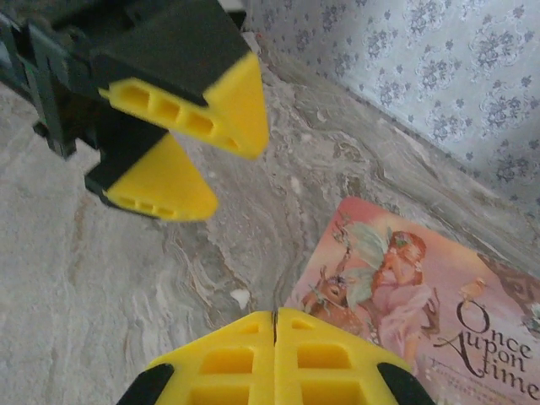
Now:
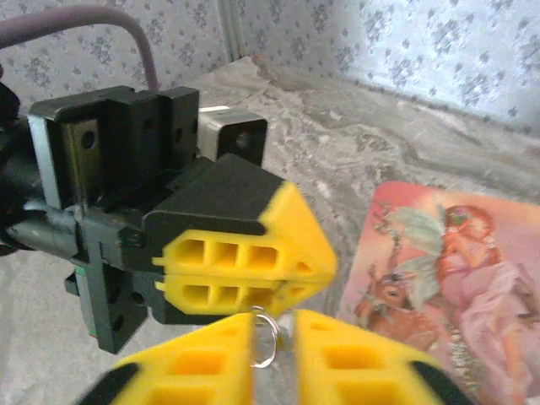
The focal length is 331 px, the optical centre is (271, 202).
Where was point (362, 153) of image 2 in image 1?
[336, 160]
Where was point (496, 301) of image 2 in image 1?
[410, 313]
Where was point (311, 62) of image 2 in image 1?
[311, 57]
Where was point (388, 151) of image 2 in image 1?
[359, 163]
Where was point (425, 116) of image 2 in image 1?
[398, 139]
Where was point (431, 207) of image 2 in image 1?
[382, 228]
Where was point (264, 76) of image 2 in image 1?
[263, 58]
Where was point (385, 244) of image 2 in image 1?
[338, 250]
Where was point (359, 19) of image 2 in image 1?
[364, 32]
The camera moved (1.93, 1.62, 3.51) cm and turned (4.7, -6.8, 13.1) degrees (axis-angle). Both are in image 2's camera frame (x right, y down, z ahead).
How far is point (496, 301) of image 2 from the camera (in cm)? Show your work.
In image 1: (410, 313)
Lens distortion: small
Corrected for the turn = (410, 313) rotated by (-4.7, 6.8, -13.1) degrees = (491, 309)
Parallax in y = 309 - 301 = 8 px, too small to triangulate
Depth by eye ≈ 19.7 cm
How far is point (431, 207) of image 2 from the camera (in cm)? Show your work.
In image 1: (382, 228)
Lens distortion: small
Corrected for the turn = (382, 228) rotated by (-4.7, 6.8, -13.1) degrees = (435, 225)
Parallax in y = 225 - 207 = 18 px
Pixels from centre = 225 - 202 = 23 px
Depth = (focal length × move down - pixels from centre × move ahead) / parallax = (331 × 1.62 - 23 × 3.51) / 18 = (536.22 - 80.73) / 18 = 455.49 / 18 = 25.3 cm
